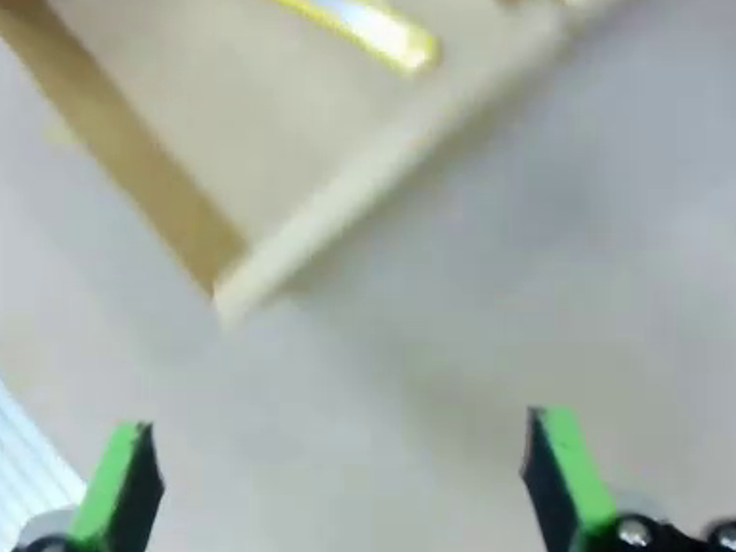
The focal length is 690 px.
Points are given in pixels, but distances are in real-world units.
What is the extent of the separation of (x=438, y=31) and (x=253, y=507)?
0.28 meters

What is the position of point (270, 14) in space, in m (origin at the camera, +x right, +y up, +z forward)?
(-0.049, 0.135, 0.334)

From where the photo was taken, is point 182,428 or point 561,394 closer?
point 561,394

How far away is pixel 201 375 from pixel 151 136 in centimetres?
13.6

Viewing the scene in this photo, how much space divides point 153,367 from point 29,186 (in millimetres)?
137

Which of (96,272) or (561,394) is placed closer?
(561,394)

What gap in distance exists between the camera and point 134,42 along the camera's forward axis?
35.4cm

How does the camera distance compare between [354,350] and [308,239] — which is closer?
[308,239]

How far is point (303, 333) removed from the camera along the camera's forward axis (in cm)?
35.5

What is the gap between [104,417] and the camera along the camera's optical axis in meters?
0.39

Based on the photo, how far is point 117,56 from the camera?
35.7 cm

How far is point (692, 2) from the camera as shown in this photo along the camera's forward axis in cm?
28.9

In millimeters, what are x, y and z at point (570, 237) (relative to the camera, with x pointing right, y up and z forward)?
(97, 17, 318)

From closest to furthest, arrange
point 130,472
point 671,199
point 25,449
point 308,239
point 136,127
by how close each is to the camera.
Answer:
1. point 130,472
2. point 308,239
3. point 671,199
4. point 136,127
5. point 25,449

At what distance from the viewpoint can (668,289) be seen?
31.1 centimetres

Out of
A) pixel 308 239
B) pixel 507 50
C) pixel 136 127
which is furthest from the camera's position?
pixel 136 127

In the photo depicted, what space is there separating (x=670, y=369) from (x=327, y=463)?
184 millimetres

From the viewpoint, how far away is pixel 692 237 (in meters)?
0.30

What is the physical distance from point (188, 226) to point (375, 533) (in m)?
0.20

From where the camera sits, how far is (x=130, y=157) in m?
0.32

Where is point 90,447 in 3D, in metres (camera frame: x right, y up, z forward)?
(-0.172, -0.111, 0.399)

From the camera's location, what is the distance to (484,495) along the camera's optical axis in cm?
34.5

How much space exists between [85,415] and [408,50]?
0.945 feet
